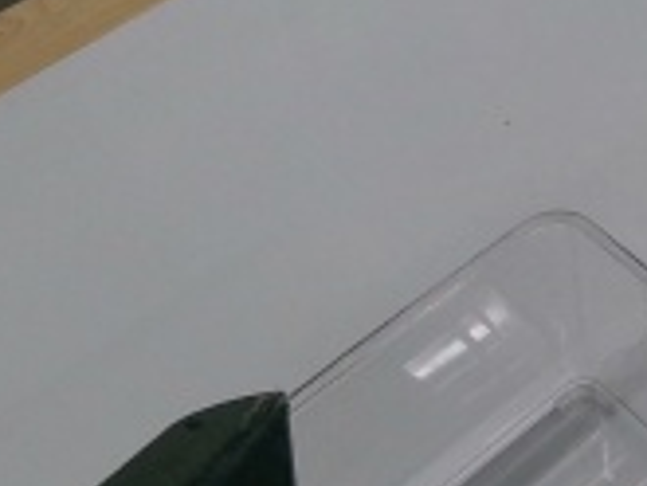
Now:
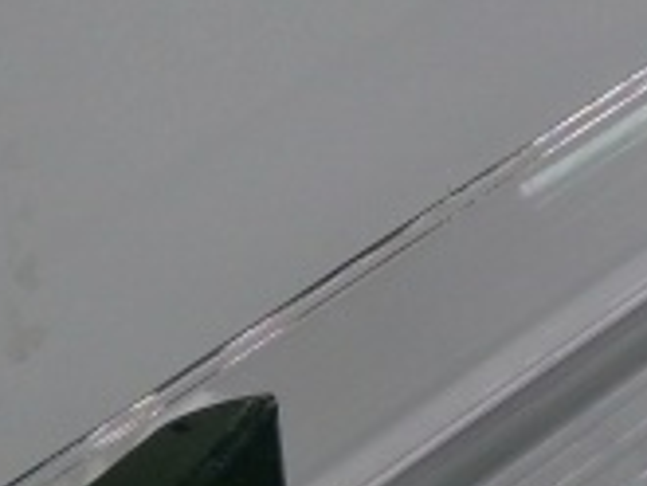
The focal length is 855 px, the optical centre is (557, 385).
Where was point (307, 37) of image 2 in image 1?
[67, 329]
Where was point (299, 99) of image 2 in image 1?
[53, 391]
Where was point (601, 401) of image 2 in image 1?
out of view
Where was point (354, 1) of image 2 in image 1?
[113, 293]
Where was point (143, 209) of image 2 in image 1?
out of view
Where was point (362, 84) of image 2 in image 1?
[112, 373]
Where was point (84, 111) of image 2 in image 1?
out of view
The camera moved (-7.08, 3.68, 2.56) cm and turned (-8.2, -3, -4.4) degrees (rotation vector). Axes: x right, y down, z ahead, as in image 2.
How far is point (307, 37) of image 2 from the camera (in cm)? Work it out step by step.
In image 1: (67, 329)
Lens distortion: small
With the camera's turn undone = (67, 329) rotated by (8.2, 3, 4.4) degrees = (125, 172)
Disparity in x = 125 − 307 = -182 px
Pixels from centre = 125 − 557 = -432 px
Depth = (focal length × move right − pixels from centre × move ahead) ÷ disparity = (855 × (-7.08) − (-432) × 2.56) ÷ (-182) = (-6053.4 − (-1105.92)) ÷ (-182) = -4947.48 ÷ (-182) = 27.2 cm
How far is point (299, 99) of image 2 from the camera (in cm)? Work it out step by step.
In image 1: (53, 391)
Lens distortion: small
With the camera's turn undone = (53, 391) rotated by (8.2, 3, 4.4) degrees = (112, 233)
Disparity in x = 112 − 299 = -187 px
Pixels from centre = 112 − 557 = -445 px
Depth = (focal length × move right − pixels from centre × move ahead) ÷ disparity = (855 × (-7.08) − (-445) × 2.56) ÷ (-187) = (-6053.4 − (-1139.2)) ÷ (-187) = -4914.2 ÷ (-187) = 26.3 cm
